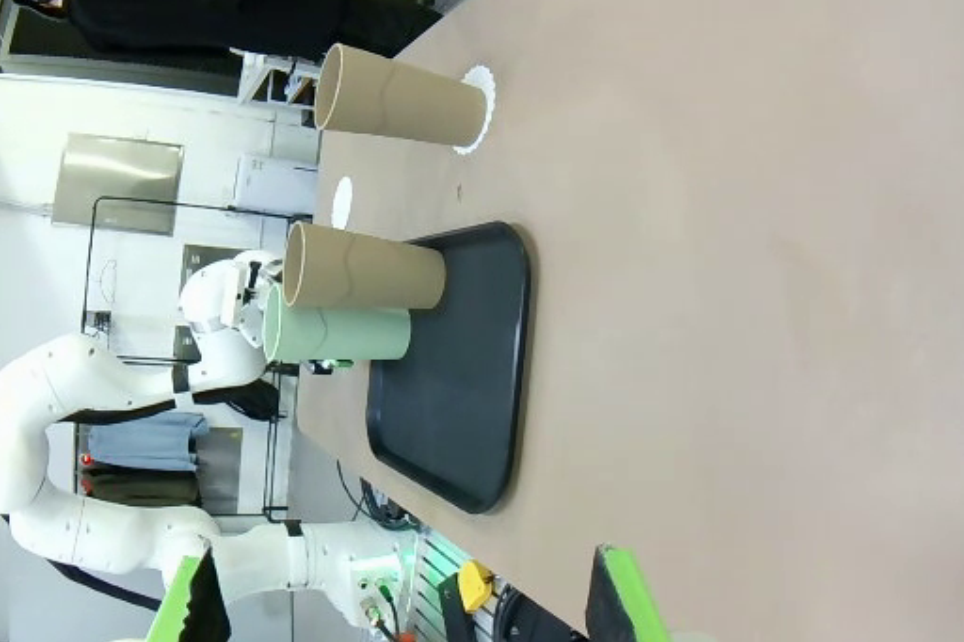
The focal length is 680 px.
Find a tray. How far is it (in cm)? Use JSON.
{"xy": [445, 401], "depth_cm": 69.5}
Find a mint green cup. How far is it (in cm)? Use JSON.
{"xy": [298, 336], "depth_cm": 73.6}
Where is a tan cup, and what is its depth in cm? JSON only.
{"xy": [369, 95], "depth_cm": 59.4}
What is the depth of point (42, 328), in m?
3.940
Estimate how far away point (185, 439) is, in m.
4.225
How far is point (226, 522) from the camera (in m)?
4.457
